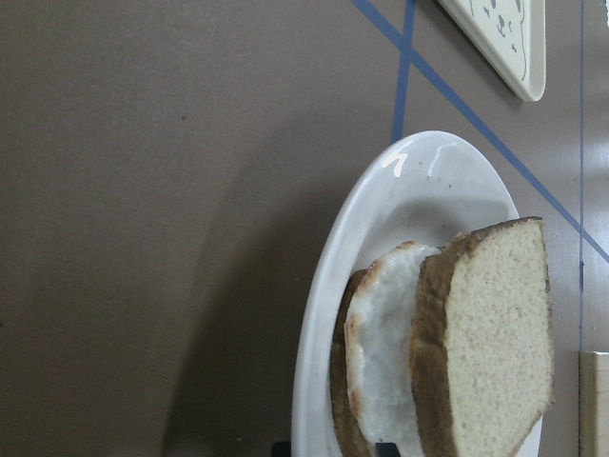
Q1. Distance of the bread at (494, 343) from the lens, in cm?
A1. approximately 18.4 cm

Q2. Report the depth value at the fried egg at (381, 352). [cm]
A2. approximately 15.5 cm

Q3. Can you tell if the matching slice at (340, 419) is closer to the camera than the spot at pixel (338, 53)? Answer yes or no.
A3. yes

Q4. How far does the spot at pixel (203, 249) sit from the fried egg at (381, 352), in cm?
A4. approximately 7.2 cm

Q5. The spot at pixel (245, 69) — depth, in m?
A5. approximately 0.170 m

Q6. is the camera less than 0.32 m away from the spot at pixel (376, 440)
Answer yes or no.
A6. yes

